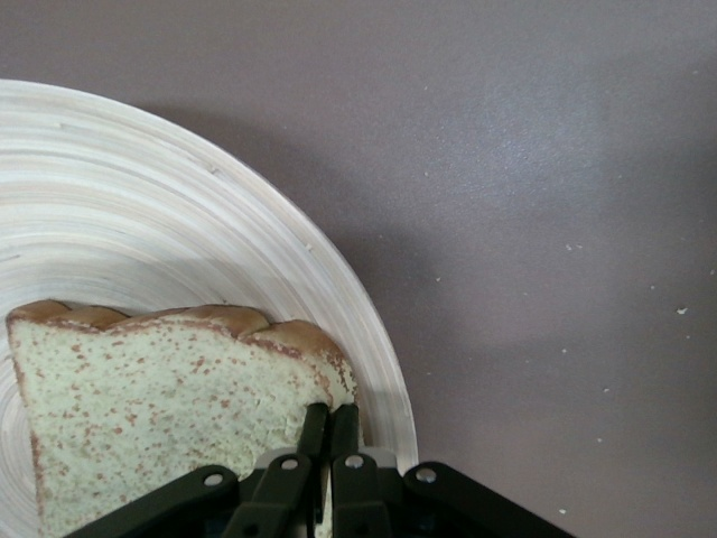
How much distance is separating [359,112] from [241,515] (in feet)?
0.511

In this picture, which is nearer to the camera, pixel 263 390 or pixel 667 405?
pixel 263 390

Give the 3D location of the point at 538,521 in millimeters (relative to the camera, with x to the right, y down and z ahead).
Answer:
(38, 54, 92)

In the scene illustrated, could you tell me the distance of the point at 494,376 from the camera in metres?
0.199

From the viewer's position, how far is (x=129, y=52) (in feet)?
0.617

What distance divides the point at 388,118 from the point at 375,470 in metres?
0.139

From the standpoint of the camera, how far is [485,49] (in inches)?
7.15

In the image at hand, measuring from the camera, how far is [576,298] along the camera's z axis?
19.3 centimetres

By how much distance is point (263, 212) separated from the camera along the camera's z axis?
157 mm

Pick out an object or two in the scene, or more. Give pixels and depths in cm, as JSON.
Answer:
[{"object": "plate", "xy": [167, 213], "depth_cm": 16.4}, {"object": "slice", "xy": [146, 404], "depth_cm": 16.2}]

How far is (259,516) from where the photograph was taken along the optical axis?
0.089m

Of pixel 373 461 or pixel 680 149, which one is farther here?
pixel 680 149

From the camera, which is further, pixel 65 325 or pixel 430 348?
pixel 430 348

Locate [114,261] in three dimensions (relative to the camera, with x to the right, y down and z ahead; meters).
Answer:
(-0.100, -0.004, 0.175)

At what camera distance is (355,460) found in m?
0.117

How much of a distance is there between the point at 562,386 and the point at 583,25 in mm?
157

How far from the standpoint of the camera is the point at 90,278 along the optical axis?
17.8cm

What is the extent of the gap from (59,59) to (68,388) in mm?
142
